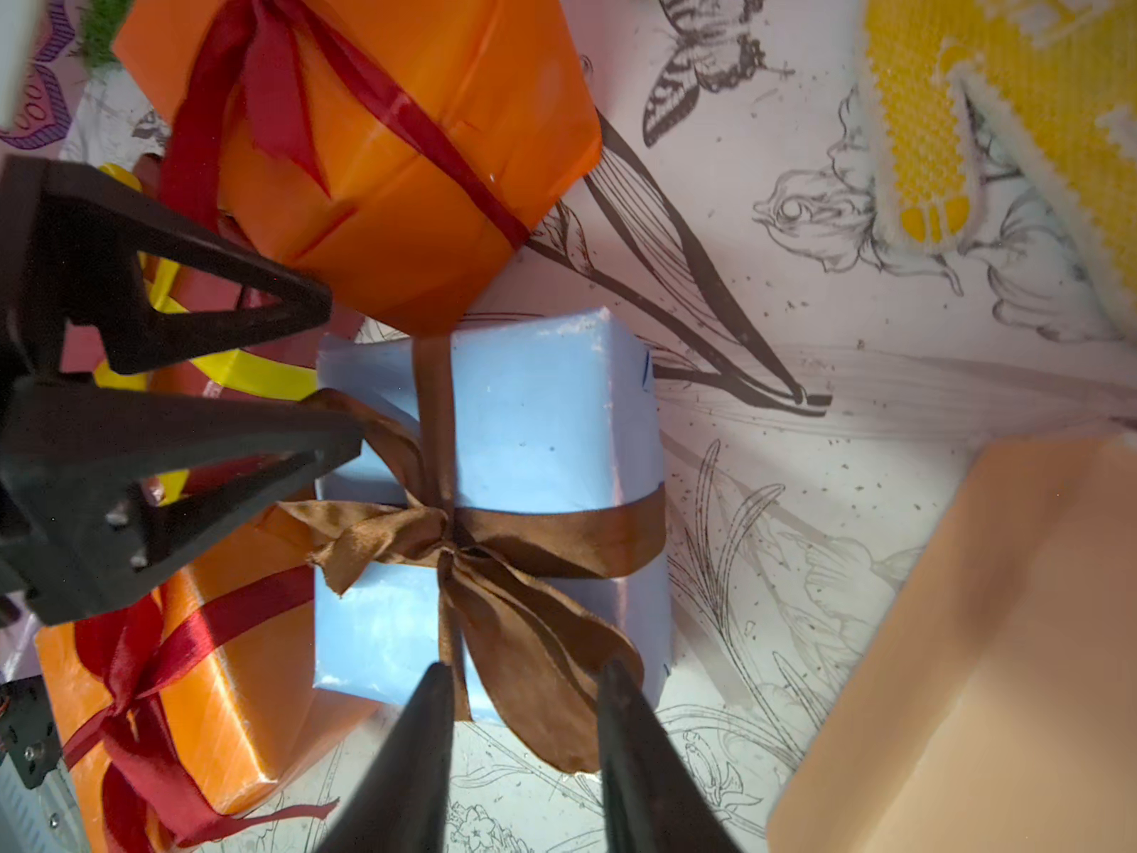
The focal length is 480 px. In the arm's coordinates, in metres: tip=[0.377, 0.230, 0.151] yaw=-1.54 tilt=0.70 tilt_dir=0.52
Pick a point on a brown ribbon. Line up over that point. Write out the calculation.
Brown ribbon: at (537, 644)
Spot straight below the gripper: (586, 628)
Gap right in the picture ≈ -0.014 m
Gap up in the picture ≈ -0.006 m
Picture right, in the arm's axes = (cos(yaw), sin(yaw)) = (cos(-1.54), sin(-1.54)) = (0.031, -1.000)
Picture up, in the arm's axes = (-sin(yaw), cos(yaw)) = (1.000, 0.031)
Move = gap right · picture right + gap up · picture up = -0.014 · (0.031, -1.000) + (-0.006) · (1.000, 0.031) = (-0.006, 0.014) m
New position = tip + move = (0.377, 0.230) + (-0.006, 0.014) = (0.371, 0.244) m
Distance to move = √((-0.006)² + 0.014²) = 0.015 m
Lined up already (within 0.02 m)? 0.015 < 0.02, so yes
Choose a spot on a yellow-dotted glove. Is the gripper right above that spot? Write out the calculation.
Yellow-dotted glove: at (1086, 81)
Spot straight below the gripper: (586, 628)
Gap right in the picture ≈ 0.168 m
Gap up in the picture ≈ 0.174 m
Picture right, in the arm's axes = (cos(yaw), sin(yaw)) = (cos(-1.54), sin(-1.54)) = (0.031, -1.000)
Picture up, in the arm's axes = (-sin(yaw), cos(yaw)) = (1.000, 0.031)
Move = gap right · picture right + gap up · picture up = 0.168 · (0.031, -1.000) + 0.174 · (1.000, 0.031) = (0.179, -0.163) m
New position = tip + move = (0.377, 0.230) + (0.179, -0.163) = (0.556, 0.067) m
Distance to move = √(0.179² + (-0.163)²) = 0.242 m
Lined up (within 0.02 m)? 0.242 ≥ 0.02, so no
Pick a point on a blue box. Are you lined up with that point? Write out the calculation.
Blue box: at (556, 406)
Spot straight below the gripper: (586, 628)
Gap right in the picture ≈ -0.012 m
Gap up in the picture ≈ 0.062 m
Picture right, in the arm's axes = (cos(yaw), sin(yaw)) = (cos(-1.54), sin(-1.54)) = (0.031, -1.000)
Picture up, in the arm's axes = (-sin(yaw), cos(yaw)) = (1.000, 0.031)
Move = gap right · picture right + gap up · picture up = -0.012 · (0.031, -1.000) + 0.062 · (1.000, 0.031) = (0.062, 0.014) m
New position = tip + move = (0.377, 0.230) + (0.062, 0.014) = (0.439, 0.244) m
Distance to move = √(0.062² + 0.014²) = 0.064 m
Lined up (within 0.02 m)? 0.064 ≥ 0.02, so no
